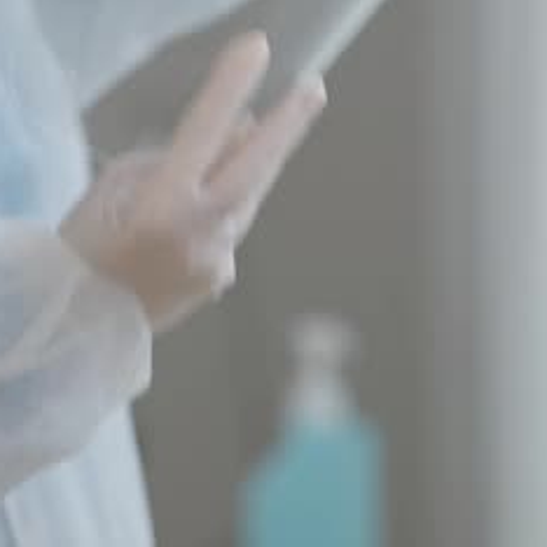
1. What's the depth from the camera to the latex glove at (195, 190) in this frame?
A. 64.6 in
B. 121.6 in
A. 64.6 in
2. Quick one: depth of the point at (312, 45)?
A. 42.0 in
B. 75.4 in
B. 75.4 in
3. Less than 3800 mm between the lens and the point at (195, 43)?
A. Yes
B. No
A. Yes
